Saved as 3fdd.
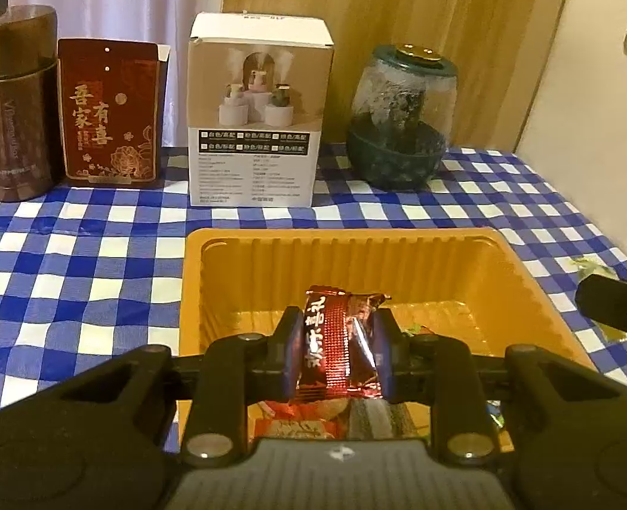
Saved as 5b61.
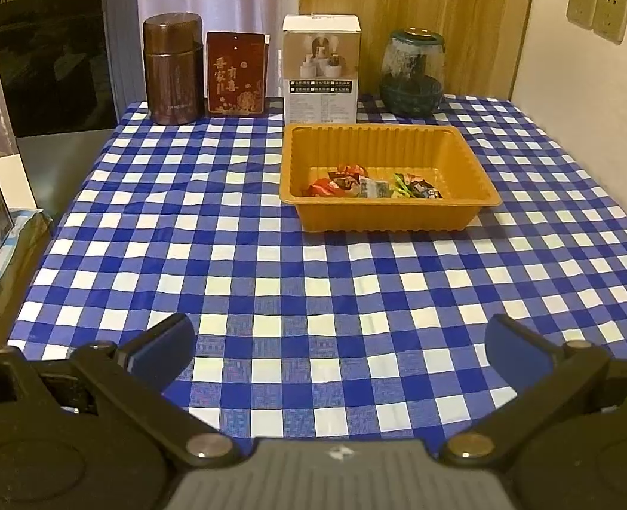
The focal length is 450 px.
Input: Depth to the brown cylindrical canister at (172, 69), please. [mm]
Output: Roughly 720 millimetres.
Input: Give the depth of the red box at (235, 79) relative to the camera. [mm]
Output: Roughly 765 millimetres.
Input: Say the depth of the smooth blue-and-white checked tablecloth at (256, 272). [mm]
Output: Roughly 515 millimetres.
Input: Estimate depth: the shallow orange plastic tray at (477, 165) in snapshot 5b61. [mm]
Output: Roughly 587 millimetres.
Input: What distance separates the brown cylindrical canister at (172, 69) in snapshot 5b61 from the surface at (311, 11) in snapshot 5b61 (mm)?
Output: Roughly 298 millimetres.
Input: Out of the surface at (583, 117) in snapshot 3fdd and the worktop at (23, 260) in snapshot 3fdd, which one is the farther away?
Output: The surface at (583, 117) in snapshot 3fdd.
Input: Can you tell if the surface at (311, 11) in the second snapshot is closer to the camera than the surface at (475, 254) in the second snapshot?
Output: Nope.
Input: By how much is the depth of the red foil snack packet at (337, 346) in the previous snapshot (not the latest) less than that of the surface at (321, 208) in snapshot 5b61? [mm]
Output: 386 millimetres.
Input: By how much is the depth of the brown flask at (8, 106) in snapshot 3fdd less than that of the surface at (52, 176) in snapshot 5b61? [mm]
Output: 678 millimetres.
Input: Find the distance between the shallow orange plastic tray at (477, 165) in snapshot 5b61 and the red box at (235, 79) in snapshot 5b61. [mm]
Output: Roughly 459 millimetres.
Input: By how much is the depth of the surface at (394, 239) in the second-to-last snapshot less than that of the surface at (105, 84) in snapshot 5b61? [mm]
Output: 537 millimetres.
